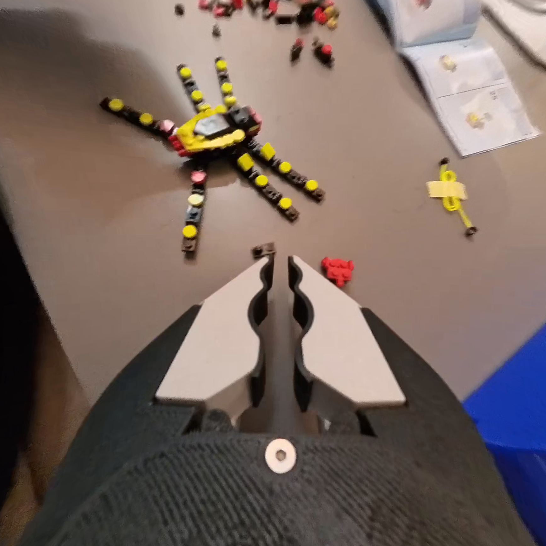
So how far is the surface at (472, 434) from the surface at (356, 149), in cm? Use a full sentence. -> The actual distance between the surface at (472, 434) and the surface at (356, 149) is close to 21.6cm.
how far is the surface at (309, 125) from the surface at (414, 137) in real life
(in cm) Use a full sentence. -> A straight line from the surface at (414, 137) to the surface at (309, 125) would be 9.7cm long.
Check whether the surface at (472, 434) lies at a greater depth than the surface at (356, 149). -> no
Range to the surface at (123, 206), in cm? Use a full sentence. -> The camera is separated from the surface at (123, 206) by 17.7cm.
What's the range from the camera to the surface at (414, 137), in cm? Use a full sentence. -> In this image, the depth of the surface at (414, 137) is roughly 22.9cm.
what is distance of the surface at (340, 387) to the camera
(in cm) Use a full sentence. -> Seen from the camera, the surface at (340, 387) lies at a depth of 6.5cm.
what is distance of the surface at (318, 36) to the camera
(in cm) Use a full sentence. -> The surface at (318, 36) has a depth from the camera of 25.0cm.
